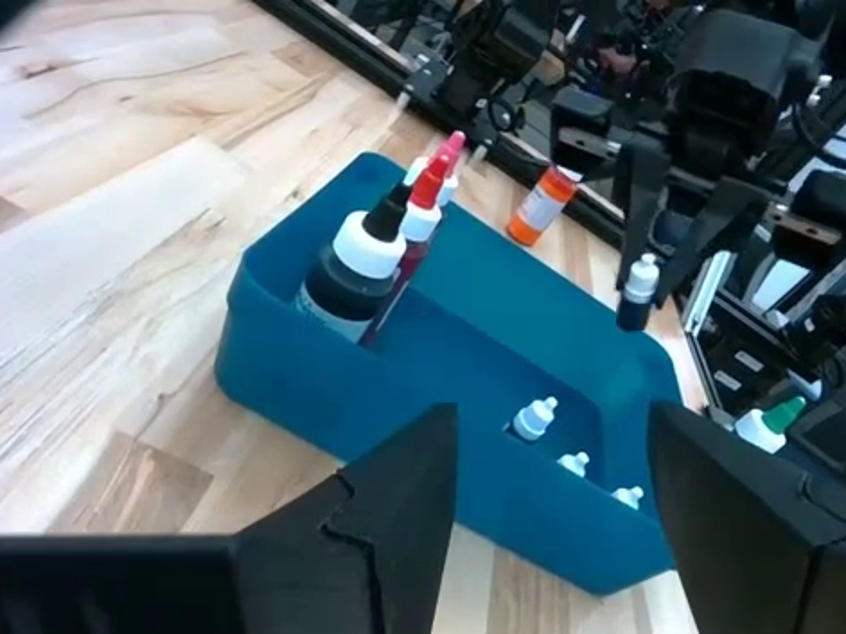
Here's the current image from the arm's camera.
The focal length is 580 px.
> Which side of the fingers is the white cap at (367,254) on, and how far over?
66 millimeters to the left
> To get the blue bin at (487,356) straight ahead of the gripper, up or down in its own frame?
down
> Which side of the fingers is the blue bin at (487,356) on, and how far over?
24 millimeters to the left
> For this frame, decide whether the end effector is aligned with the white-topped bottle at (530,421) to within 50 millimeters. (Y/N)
N
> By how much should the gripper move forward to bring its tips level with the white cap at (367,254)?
~135 millimeters
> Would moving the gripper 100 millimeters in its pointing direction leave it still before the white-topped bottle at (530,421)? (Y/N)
Y
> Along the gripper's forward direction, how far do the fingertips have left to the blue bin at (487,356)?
~284 millimeters
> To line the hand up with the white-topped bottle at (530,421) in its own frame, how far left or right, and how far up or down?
3 millimeters to the right, then 101 millimeters down
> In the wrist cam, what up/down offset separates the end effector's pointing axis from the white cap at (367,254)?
3 millimeters up
